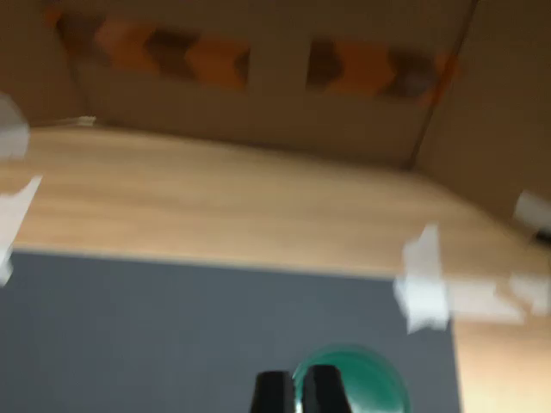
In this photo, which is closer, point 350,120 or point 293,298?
point 293,298

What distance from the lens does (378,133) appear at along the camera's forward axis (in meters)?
0.47

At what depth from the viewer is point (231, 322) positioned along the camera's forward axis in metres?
0.41

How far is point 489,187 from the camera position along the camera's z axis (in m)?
0.45

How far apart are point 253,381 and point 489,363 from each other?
0.18 meters

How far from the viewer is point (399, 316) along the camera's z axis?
418 mm

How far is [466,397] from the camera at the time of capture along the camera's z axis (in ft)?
1.26

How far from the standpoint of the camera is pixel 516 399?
384 millimetres

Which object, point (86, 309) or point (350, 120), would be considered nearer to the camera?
point (86, 309)

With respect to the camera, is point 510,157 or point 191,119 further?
point 191,119

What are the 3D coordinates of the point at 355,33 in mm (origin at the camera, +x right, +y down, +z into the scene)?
(58, -128, 388)

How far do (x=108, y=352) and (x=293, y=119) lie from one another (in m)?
0.25

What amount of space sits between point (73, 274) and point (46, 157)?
0.448 feet

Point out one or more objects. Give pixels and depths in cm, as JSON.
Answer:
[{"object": "green lid", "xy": [352, 379], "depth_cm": 38.7}]

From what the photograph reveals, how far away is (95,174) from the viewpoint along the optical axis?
49.7 cm

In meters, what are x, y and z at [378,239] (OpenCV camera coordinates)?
(0.089, 0.028, 0.459)

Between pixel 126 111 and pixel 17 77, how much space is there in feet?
0.32

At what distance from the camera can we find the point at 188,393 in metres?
0.38
